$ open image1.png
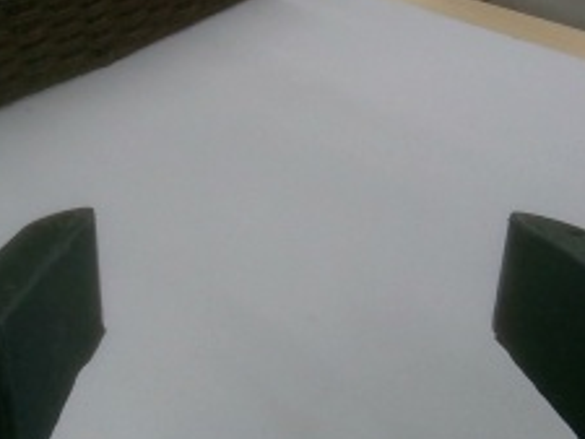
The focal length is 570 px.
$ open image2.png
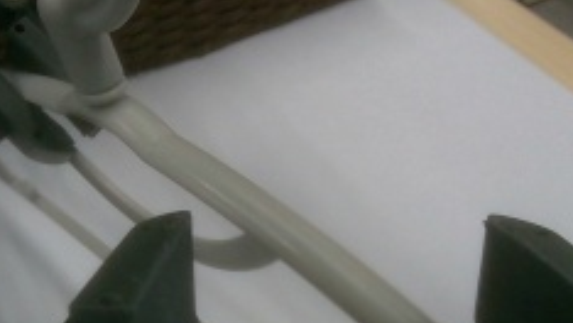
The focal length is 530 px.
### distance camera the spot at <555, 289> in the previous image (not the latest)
3.6 inches.

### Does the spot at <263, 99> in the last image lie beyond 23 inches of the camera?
no

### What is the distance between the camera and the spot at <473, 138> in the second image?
Somewhere near 15.0 inches.

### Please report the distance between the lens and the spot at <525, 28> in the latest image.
Somewhere near 20.0 inches.

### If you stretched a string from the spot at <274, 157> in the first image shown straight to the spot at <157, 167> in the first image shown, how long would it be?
Around 2.6 inches, point to point.

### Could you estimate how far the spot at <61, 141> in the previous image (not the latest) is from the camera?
The spot at <61, 141> in the previous image (not the latest) sits about 13.0 inches away.

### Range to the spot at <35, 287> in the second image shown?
The camera is 10.9 inches from the spot at <35, 287> in the second image shown.

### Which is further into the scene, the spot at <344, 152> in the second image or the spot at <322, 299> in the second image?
My answer is the spot at <344, 152> in the second image.

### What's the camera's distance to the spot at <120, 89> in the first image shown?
I'd say 14.8 inches.

